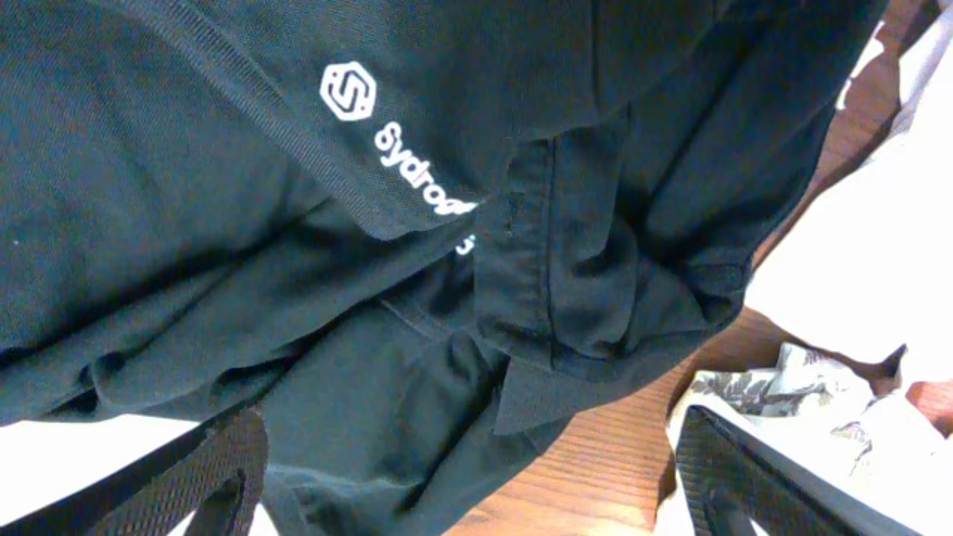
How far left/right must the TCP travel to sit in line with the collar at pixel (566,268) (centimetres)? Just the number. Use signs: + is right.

3

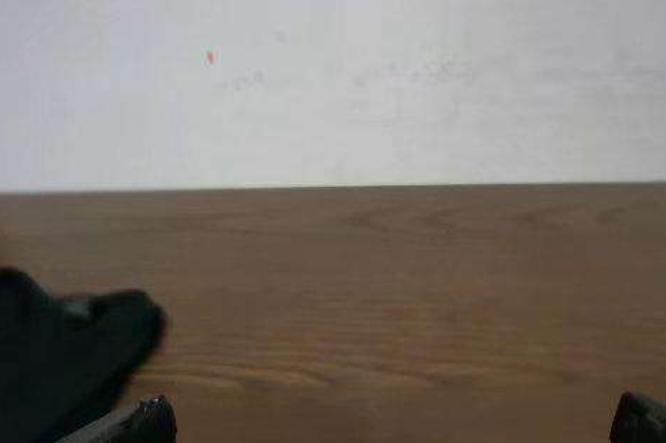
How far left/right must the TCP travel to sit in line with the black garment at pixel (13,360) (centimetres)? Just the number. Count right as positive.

-25

